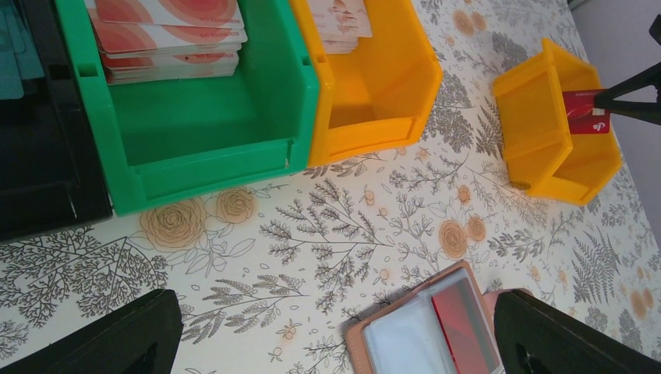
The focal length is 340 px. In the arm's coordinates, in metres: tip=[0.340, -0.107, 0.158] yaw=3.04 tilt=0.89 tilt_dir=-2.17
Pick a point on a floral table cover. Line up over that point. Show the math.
Floral table cover: at (283, 255)
Going straight down, the gripper lands at: (222, 302)
Gap right in the picture ~ 0.041 m
Gap up in the picture ~ 0.032 m
Picture right, in the arm's axes = (cos(yaw), sin(yaw)) = (cos(3.04), sin(3.04)) = (-0.995, 0.101)
Picture up, in the arm's axes = (-sin(yaw), cos(yaw)) = (-0.101, -0.995)
Move = gap right * picture right + gap up * picture up = 0.041 * (-0.995, 0.101) + 0.032 * (-0.101, -0.995) = (-0.044, -0.028) m
Goal = tip + move = (0.340, -0.107) + (-0.044, -0.028) = (0.296, -0.135) m
Length of the move = sqrt((-0.044)**2 + (-0.028)**2) = 0.052 m
Already lined up (within 0.02 m)? 0.052 >= 0.02, so no
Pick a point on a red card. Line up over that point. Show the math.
Red card: at (588, 118)
Going straight down, the gripper lands at: (222, 302)
Gap right in the picture ~ 0.396 m
Gap up in the picture ~ 0.202 m
Picture right, in the arm's axes = (cos(yaw), sin(yaw)) = (cos(3.04), sin(3.04)) = (-0.995, 0.101)
Picture up, in the arm's axes = (-sin(yaw), cos(yaw)) = (-0.101, -0.995)
Move = gap right * picture right + gap up * picture up = 0.396 * (-0.995, 0.101) + 0.202 * (-0.101, -0.995) = (-0.414, -0.161) m
Goal = tip + move = (0.340, -0.107) + (-0.414, -0.161) = (-0.074, -0.268) m
Length of the move = sqrt((-0.414)**2 + (-0.161)**2) = 0.444 m
Already lined up (within 0.02 m)? 0.444 >= 0.02, so no
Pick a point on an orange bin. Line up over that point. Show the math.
Orange bin: at (379, 81)
Going straight down, the gripper lands at: (222, 302)
Gap right in the picture ~ 0.121 m
Gap up in the picture ~ 0.193 m
Picture right, in the arm's axes = (cos(yaw), sin(yaw)) = (cos(3.04), sin(3.04)) = (-0.995, 0.101)
Picture up, in the arm's axes = (-sin(yaw), cos(yaw)) = (-0.101, -0.995)
Move = gap right * picture right + gap up * picture up = 0.121 * (-0.995, 0.101) + 0.193 * (-0.101, -0.995) = (-0.140, -0.180) m
Goal = tip + move = (0.340, -0.107) + (-0.140, -0.180) = (0.200, -0.287) m
Length of the move = sqrt((-0.140)**2 + (-0.180)**2) = 0.228 m
Already lined up (within 0.02 m)? 0.228 >= 0.02, so no
